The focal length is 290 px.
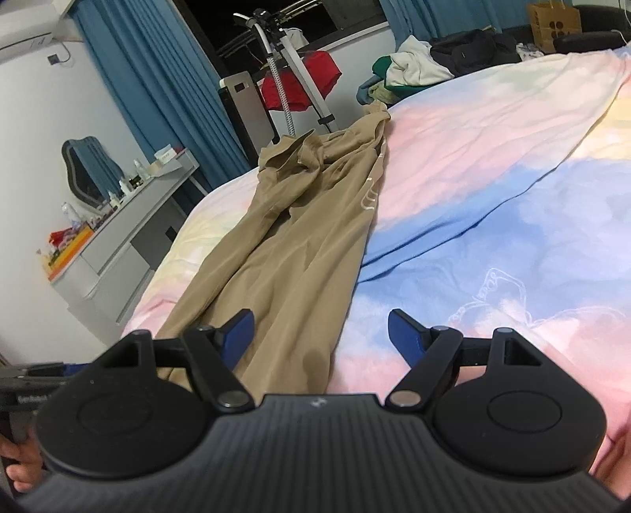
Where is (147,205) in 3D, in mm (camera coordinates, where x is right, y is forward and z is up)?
(-946, 1387, 228)

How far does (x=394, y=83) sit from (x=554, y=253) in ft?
3.807

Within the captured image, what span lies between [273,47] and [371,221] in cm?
108.2

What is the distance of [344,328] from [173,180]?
1.762 m

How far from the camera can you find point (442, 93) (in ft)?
1.651

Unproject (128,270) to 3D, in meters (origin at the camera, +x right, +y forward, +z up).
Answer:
(-0.916, 1.179, -0.113)

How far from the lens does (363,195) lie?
1.182 feet

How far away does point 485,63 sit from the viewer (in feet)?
2.920

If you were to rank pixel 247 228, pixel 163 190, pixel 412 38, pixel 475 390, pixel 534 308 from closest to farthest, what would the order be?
pixel 475 390 → pixel 534 308 → pixel 247 228 → pixel 412 38 → pixel 163 190

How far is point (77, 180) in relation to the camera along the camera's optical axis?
1.315m

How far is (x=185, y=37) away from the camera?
4.569ft

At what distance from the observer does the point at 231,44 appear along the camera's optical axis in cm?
180.7

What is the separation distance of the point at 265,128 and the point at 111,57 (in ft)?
5.309

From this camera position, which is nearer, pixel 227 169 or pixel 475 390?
pixel 475 390

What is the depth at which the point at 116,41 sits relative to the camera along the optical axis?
135.9cm

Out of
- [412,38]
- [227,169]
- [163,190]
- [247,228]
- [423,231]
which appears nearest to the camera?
[423,231]

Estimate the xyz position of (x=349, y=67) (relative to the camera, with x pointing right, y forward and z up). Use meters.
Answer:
(0.167, 1.482, 1.052)

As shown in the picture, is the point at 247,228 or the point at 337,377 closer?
the point at 337,377

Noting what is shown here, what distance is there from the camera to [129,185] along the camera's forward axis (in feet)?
5.243

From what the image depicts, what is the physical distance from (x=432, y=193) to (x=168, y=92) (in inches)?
80.86

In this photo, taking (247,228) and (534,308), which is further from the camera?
(247,228)

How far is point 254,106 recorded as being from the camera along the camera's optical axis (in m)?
1.169

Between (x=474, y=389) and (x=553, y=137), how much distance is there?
0.405 meters
